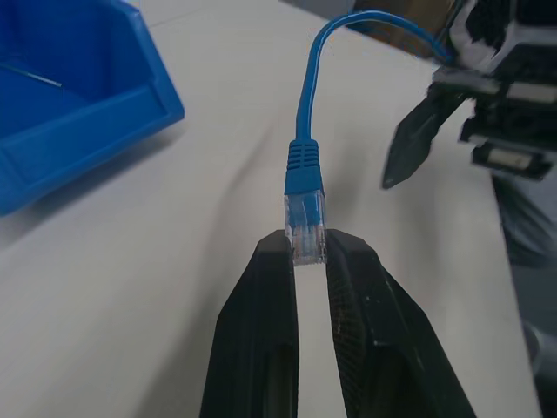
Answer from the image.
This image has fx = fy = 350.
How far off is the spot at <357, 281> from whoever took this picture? Looks like 69 millimetres.
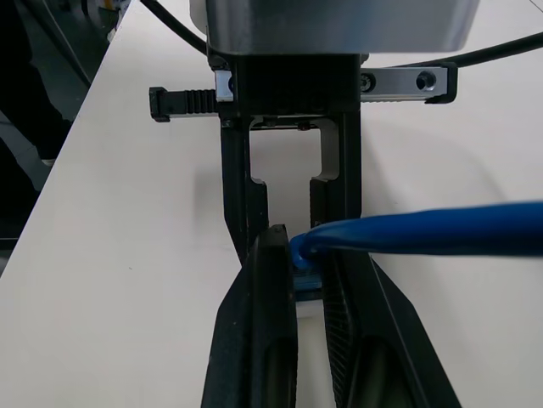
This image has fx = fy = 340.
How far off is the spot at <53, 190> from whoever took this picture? Looks like 200 millimetres.
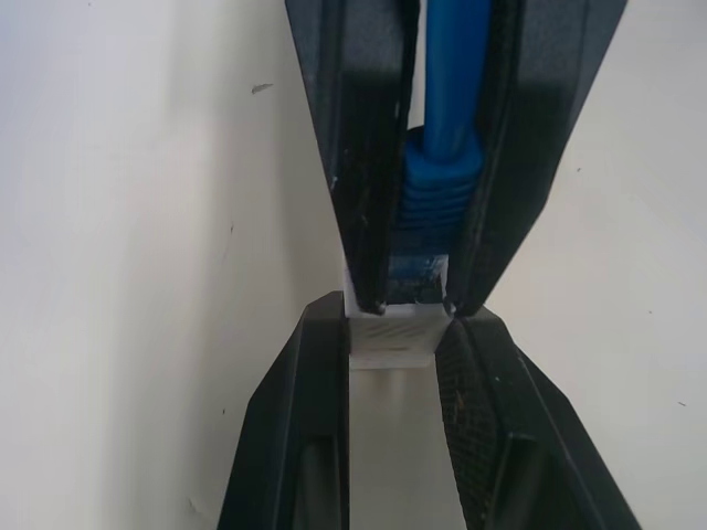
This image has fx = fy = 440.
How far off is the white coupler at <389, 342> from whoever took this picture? Looks like 88 millimetres.
